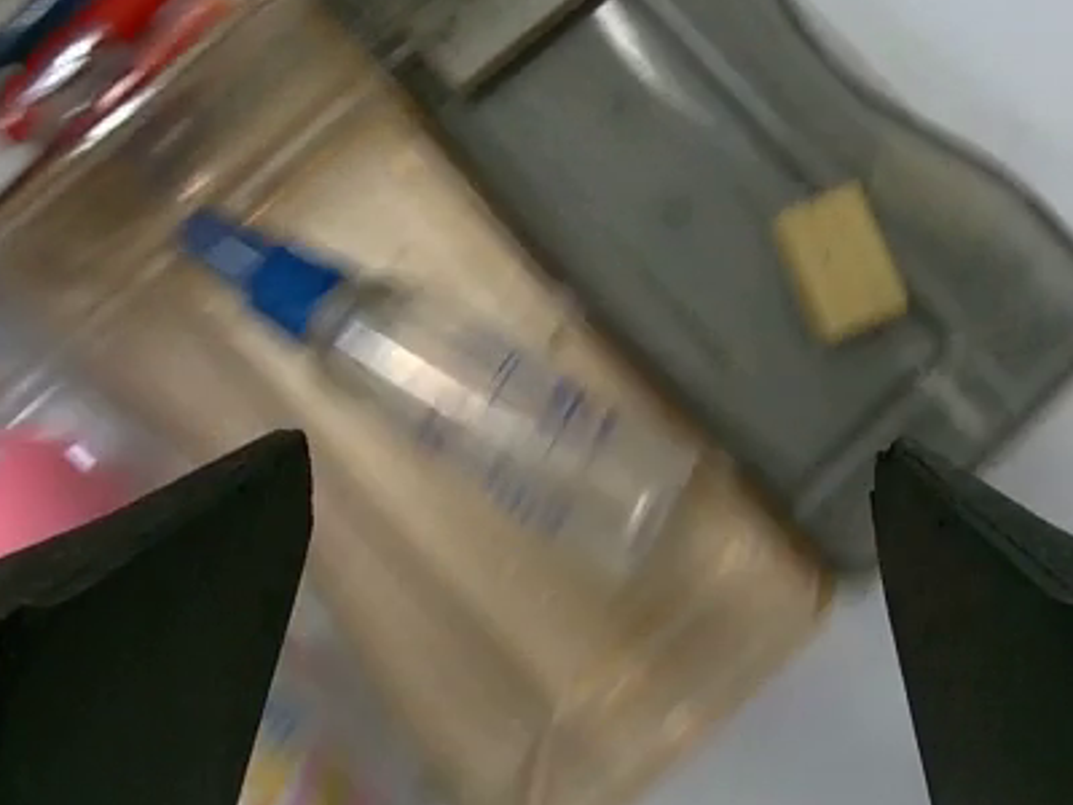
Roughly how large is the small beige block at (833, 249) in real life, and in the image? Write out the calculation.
True span ≈ 3.3 cm
Opposite edges: (812, 199), (866, 328)
Span in the image = √((866 - 812)² + (328 - 199)²) = 140 px
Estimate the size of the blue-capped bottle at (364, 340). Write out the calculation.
True span ≈ 12.7 cm
Opposite edges: (186, 233), (667, 522)
Span in the image = √((667 - 186)² + (522 - 233)²) = 561 px
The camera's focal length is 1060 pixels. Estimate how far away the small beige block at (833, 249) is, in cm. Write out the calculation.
Distance = focal length · true span / span in the image = 1060 · 3.3 / 140 = 25.0 cm
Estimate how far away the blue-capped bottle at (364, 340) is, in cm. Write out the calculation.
Distance = focal length · true span / span in the image = 1060 · 12.7 / 561 = 24.0 cm
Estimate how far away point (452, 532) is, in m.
0.256
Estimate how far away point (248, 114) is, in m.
0.237
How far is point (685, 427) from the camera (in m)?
0.208
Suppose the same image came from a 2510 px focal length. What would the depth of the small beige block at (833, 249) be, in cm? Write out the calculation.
Distance = focal length · true span / span in the image = 2510 · 3.3 / 140 = 59.2 cm
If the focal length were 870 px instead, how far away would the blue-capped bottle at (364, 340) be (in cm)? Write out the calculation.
Distance = focal length · true span / span in the image = 870 · 12.7 / 561 = 19.7 cm
